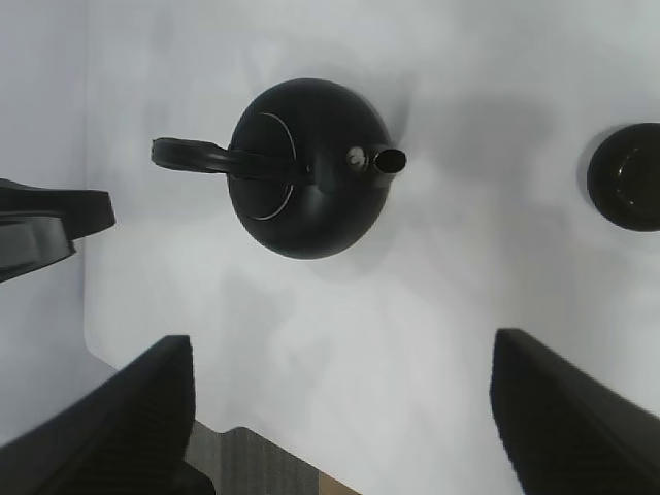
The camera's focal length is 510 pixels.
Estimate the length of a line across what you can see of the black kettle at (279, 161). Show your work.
Physical size ≈ 11.3 cm
Edge pixels: (238, 215), (337, 85)
Size in pixels = √((337 - 238)² + (215 - 85)²) = 163 px
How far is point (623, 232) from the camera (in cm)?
27.4
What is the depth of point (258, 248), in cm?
47.4
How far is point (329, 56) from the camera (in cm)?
42.2
